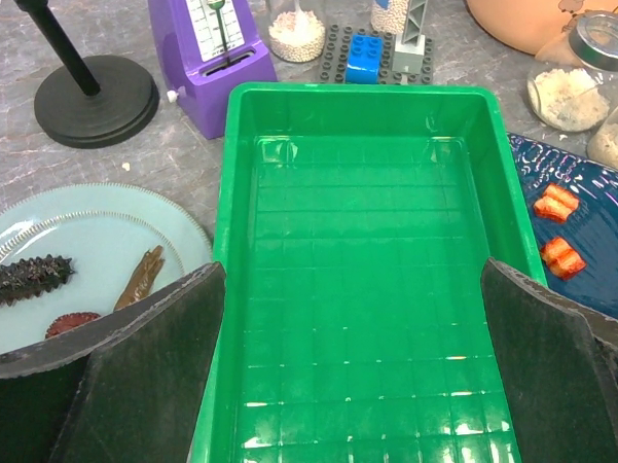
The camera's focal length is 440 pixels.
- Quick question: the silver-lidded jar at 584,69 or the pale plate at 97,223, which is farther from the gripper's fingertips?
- The silver-lidded jar
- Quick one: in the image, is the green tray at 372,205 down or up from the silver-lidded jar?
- Down
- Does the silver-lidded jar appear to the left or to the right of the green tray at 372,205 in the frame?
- Right
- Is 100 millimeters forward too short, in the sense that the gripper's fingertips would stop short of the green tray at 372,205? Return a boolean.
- True
